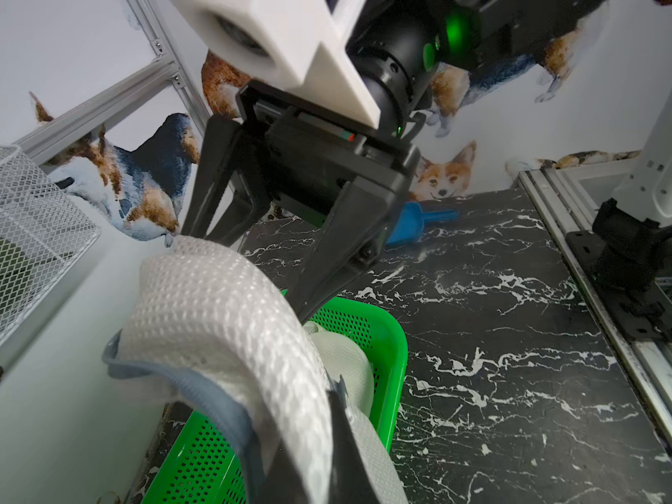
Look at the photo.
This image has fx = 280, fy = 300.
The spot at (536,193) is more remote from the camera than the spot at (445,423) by 248 mm.
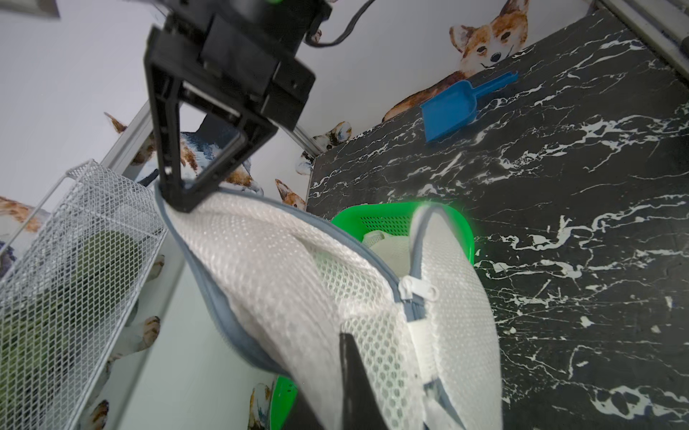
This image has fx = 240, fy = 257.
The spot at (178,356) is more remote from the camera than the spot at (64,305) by 163 mm.
